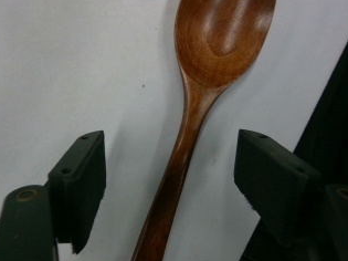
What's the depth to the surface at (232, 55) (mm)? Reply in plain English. The surface at (232, 55) has a depth from the camera of 100 mm.
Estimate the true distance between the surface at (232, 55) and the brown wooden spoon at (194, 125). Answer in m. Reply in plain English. The distance from the surface at (232, 55) to the brown wooden spoon at (194, 125) is 0.036 m.
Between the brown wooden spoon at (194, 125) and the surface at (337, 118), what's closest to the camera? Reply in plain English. In this photo, of the brown wooden spoon at (194, 125) and the surface at (337, 118), the one closer to the camera is the brown wooden spoon at (194, 125).
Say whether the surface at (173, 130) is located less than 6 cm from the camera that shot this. no
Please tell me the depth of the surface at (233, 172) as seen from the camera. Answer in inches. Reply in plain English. The camera sees the surface at (233, 172) at a depth of 4.6 in.
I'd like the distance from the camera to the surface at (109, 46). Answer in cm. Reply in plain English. The surface at (109, 46) lies at roughly 11.5 cm from the camera.
